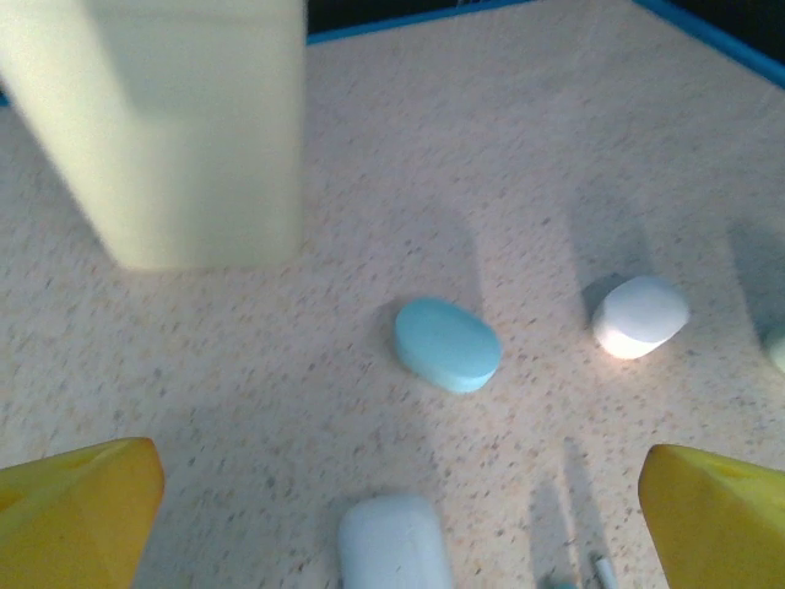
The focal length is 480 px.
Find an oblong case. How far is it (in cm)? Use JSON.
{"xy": [390, 541], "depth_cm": 19.7}
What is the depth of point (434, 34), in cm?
49.7
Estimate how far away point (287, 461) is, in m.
0.231
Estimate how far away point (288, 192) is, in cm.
25.8
